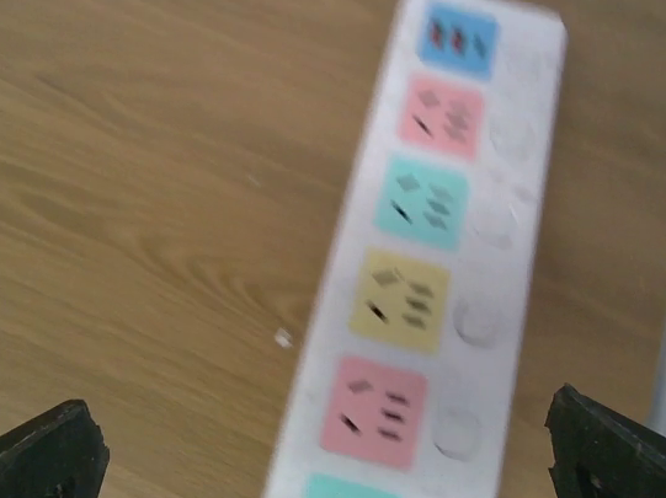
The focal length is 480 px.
- Does the gripper have to shift right to be in line with the white power strip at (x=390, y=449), which stays put?
[a] Yes [b] No
- a
- As seen in the picture, which way should the gripper move horizontally to make room between itself and the pink socket block at (x=374, y=415)?
[a] right [b] left
- b
- moving the gripper 9 cm forward: do the fingertips end up past the white power strip?
[a] No [b] Yes
- b
